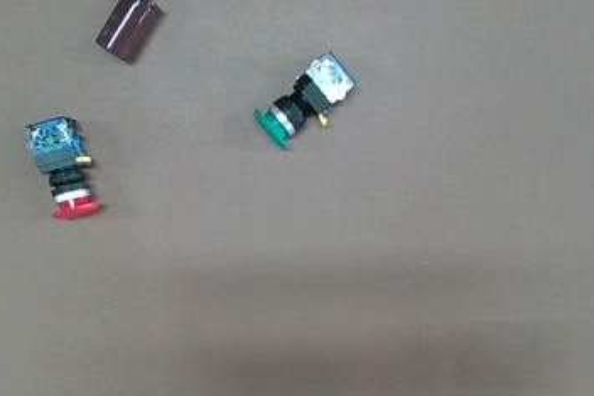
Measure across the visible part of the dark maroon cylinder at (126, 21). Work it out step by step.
Actual size ≈ 3.3 cm
Edges: (111, 12), (149, 35)
Size in pixels = √((149 − 111)² + (35 − 12)²) = 44 px
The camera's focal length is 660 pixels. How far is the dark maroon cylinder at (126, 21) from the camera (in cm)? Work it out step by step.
Distance from the camera = focal length × actual size / size in pixels = 660 × 3.3 / 44 = 49.5 cm
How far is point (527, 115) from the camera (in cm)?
53.3
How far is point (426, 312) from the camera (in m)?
0.560
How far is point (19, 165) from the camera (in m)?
0.551
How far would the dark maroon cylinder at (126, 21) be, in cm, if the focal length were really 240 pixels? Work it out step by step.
Distance from the camera = focal length × actual size / size in pixels = 240 × 3.3 / 44 = 18.0 cm
